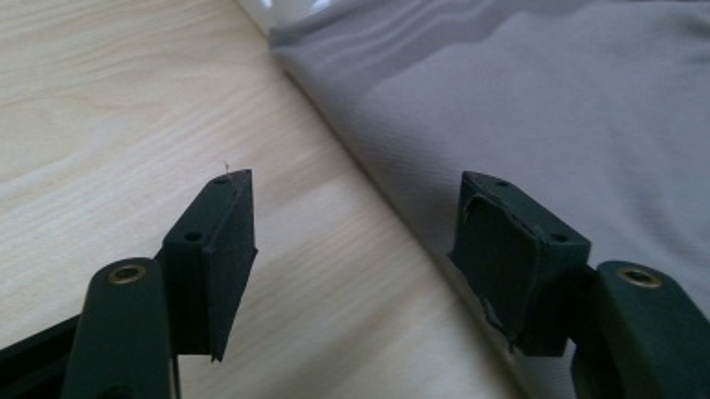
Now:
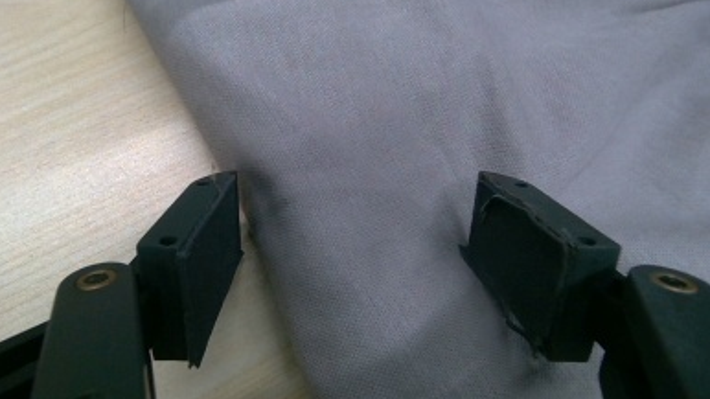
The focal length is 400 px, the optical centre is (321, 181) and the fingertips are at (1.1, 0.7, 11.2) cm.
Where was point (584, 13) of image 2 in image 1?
[652, 65]
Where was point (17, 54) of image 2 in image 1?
[200, 122]
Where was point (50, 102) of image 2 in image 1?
[239, 160]
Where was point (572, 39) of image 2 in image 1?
[648, 85]
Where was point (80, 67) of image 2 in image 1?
[254, 130]
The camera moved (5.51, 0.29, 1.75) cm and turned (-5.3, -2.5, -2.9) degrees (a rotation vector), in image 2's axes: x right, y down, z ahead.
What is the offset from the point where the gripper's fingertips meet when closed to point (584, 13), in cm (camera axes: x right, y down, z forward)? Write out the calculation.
Same point in image 1: (652, 65)
Lens distortion: small
Corrected for the turn = (652, 65) rotated by (5.3, 2.5, 2.9) degrees = (700, 37)
Disparity in x = 700 - 584 = 116 px
Pixels from centre = 700 - 321 = 379 px
Depth = (focal length * move right - pixels from centre * move ahead) / disparity = (400 * 5.51 - 379 * 1.75) / 116 = (2204 - 663.25) / 116 = 1540.75 / 116 = 13.3 cm
Right of the camera = (x - centre x) * depth / focal length = (584 - 321) * 13.3 / 400 = 8.7 cm
Down from the camera = (y - centre y) * depth / focal length = (13 - 181) * 13.3 / 400 = -5.6 cm
Offset = (right, down, depth) - fingertips = (8.7, -5.6, 13.3) - (1.1, 0.7, 11.2) = (7.6, -6.3, 2.1) cm
Between the fingers? no
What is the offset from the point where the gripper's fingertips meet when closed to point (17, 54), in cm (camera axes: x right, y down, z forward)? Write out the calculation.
Same point in image 1: (200, 122)
Lens distortion: small
Corrected for the turn = (200, 122) rotated by (5.3, 2.5, 2.9) degrees = (221, 79)
Disparity in x = 221 - 17 = 204 px
Pixels from centre = 221 - 321 = -100 px
Depth = (focal length * move right - pixels from centre * move ahead) / disparity = (400 * 5.51 - (-100) * 1.75) / 204 = (2204 - (-175)) / 204 = 2379 / 204 = 11.7 cm
Right of the camera = (x - centre x) * depth / focal length = (17 - 321) * 11.7 / 400 = -8.9 cm
Down from the camera = (y - centre y) * depth / focal length = (54 - 181) * 11.7 / 400 = -3.7 cm
Offset = (right, down, depth) - fingertips = (-8.9, -3.7, 11.7) - (1.1, 0.7, 11.2) = (-10.0, -4.4, 0.5) cm
Between the fingers? no
